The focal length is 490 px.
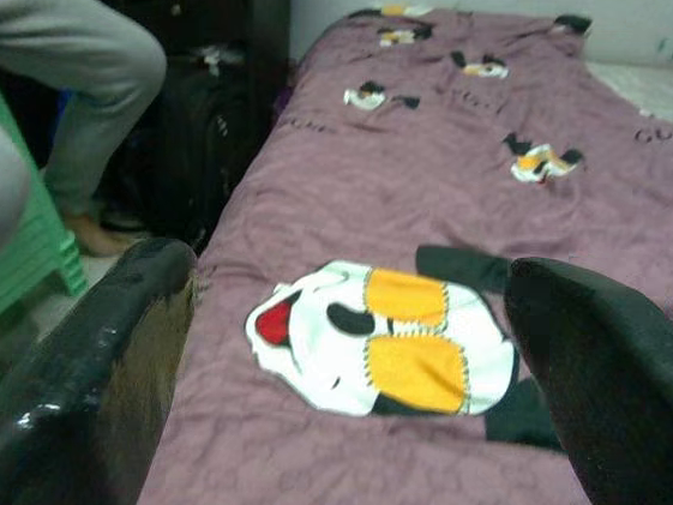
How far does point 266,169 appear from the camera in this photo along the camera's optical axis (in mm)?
597

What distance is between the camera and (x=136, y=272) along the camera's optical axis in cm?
7.8

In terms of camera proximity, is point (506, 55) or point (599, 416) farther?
point (506, 55)

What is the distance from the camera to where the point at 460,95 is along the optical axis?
842mm

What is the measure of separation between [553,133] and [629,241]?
1.034 ft

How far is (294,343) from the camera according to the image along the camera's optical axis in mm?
341

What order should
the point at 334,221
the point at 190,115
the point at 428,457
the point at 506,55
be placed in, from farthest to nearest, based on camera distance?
the point at 506,55 > the point at 190,115 > the point at 334,221 > the point at 428,457

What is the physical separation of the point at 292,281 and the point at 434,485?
206 millimetres

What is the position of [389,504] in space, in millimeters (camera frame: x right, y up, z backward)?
(24, -116, -230)

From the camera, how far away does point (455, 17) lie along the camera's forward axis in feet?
4.03

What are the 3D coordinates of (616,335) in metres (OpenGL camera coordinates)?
(0.038, -0.011, -0.068)

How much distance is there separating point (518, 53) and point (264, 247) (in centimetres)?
94.6

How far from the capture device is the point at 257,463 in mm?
248

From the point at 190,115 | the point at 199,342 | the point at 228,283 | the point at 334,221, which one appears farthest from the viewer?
the point at 190,115

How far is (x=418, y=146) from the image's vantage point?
667mm

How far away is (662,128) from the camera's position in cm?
74.2

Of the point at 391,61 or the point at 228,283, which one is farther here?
the point at 391,61

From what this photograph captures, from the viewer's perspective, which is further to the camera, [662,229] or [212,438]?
[662,229]

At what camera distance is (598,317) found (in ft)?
0.24

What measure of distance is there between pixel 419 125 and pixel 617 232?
33.6 cm

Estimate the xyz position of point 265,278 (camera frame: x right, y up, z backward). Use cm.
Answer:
(-6.0, -2.2, -41.2)

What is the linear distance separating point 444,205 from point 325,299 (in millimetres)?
211
